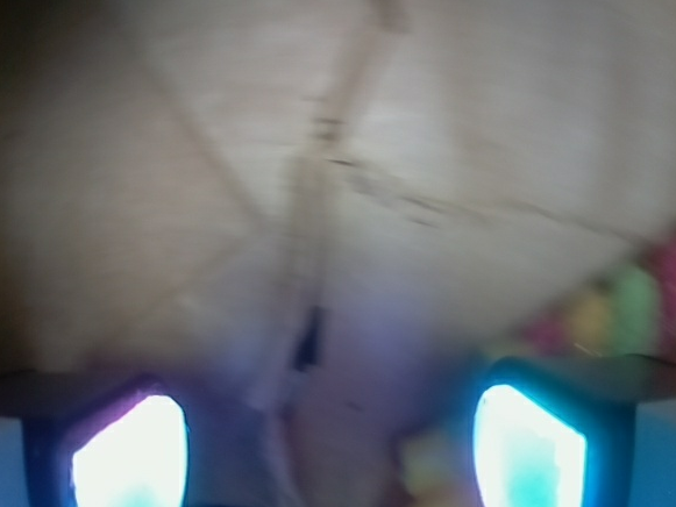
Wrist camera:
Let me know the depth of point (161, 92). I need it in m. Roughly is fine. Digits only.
0.08

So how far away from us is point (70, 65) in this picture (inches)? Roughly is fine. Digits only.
3

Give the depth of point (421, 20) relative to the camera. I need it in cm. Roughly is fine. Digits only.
8

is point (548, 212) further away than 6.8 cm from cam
Yes.

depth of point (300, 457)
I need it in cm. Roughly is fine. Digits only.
9

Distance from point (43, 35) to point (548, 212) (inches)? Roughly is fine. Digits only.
5

